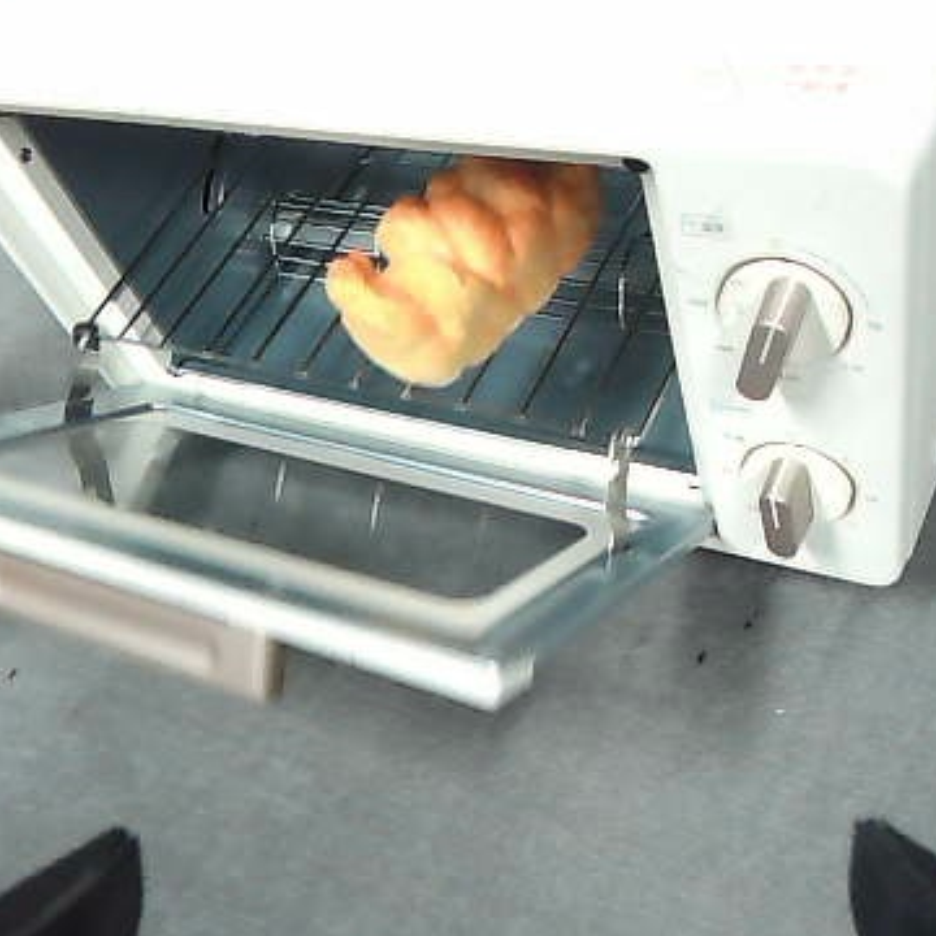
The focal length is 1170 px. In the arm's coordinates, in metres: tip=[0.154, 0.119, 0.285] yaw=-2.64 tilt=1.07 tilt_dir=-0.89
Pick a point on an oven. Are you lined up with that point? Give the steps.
Oven: at (864, 118)
Where the gripper would land if it went straight down: below the picture
Gap right in the picture ≈ 0.071 m
Gap up in the picture ≈ 0.205 m
Picture right, in the arm's axes = (cos(yaw), sin(yaw)) = (cos(-2.64), sin(-2.64)) = (-0.877, -0.481)
Picture up, in the arm's axes = (-sin(yaw), cos(yaw)) = (0.481, -0.877)
Move = gap right × picture right + gap up × picture up = 0.071 × (-0.877, -0.481) + 0.205 × (0.481, -0.877) = (0.036, -0.214) m
Goal = tip + move = (0.154, 0.119) + (0.036, -0.214) = (0.190, -0.095) m
Distance to move = √(0.036² + (-0.214)²) = 0.217 m
Lined up (within 0.02 m)? 0.217 ≥ 0.02, so no
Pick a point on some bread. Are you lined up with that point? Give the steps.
Bread: at (461, 258)
Where the gripper would land if it went straight down: below the picture
Gap right in the picture ≈ -0.047 m
Gap up in the picture ≈ 0.262 m
Picture right, in the arm's axes = (cos(yaw), sin(yaw)) = (cos(-2.64), sin(-2.64)) = (-0.877, -0.481)
Picture up, in the arm's axes = (-sin(yaw), cos(yaw)) = (0.481, -0.877)
Move = gap right × picture right + gap up × picture up = -0.047 × (-0.877, -0.481) + 0.262 × (0.481, -0.877) = (0.167, -0.207) m
Goal = tip + move = (0.154, 0.119) + (0.167, -0.207) = (0.321, -0.088) m
Distance to move = √(0.167² + (-0.207)²) = 0.266 m
Lined up (within 0.02 m)? 0.266 ≥ 0.02, so no
